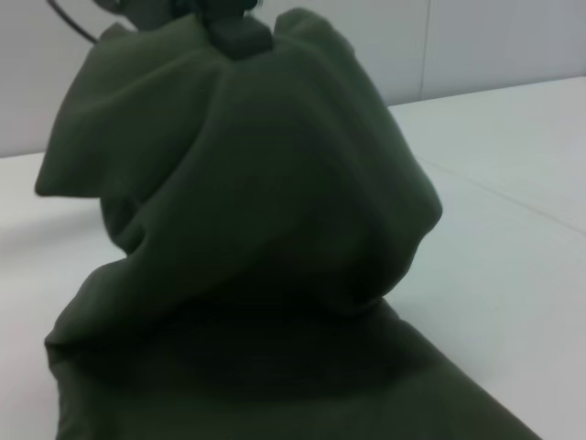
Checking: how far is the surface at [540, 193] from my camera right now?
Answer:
59.9 cm
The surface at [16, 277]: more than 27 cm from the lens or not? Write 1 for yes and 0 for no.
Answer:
1
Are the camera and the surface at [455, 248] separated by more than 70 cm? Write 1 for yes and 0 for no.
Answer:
0
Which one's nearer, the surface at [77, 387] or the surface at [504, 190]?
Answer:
the surface at [77, 387]
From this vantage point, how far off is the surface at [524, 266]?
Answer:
45.8 cm
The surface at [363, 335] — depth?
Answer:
36.2 cm
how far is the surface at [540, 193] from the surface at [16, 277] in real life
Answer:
51.5 cm
